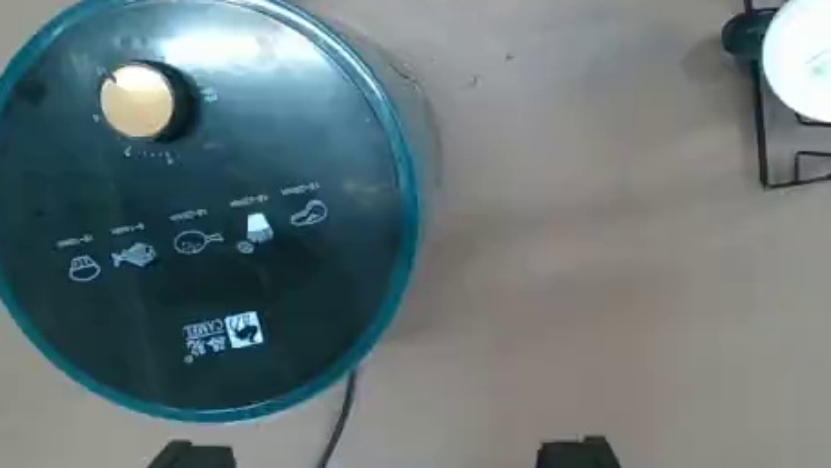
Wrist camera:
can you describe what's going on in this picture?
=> A round, dark appliance with a teal rim, a tan knob and little food icons sits on a plain beige surface, with a cord running out from it. Part of a white round item and a black wire rack show at the top right. Two dark gripper tips poke in along the bottom edge.
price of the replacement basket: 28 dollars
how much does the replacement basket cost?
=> The replacement basket costs 28 dollars.
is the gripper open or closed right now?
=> The gripper is open, with its two tips spread well apart.
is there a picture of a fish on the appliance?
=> yes, there is
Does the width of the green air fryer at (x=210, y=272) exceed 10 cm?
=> Yes
